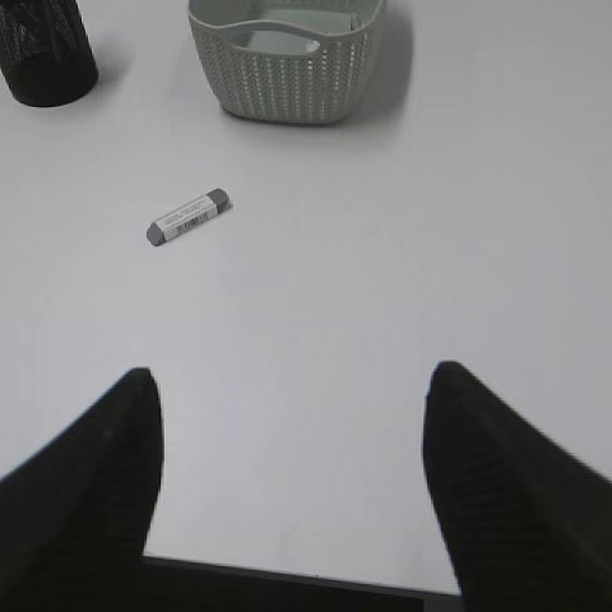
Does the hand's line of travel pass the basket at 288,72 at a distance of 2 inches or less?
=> Yes.
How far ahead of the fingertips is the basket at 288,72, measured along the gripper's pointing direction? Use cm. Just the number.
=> 39.3
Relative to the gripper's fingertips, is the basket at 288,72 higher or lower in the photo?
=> Higher.
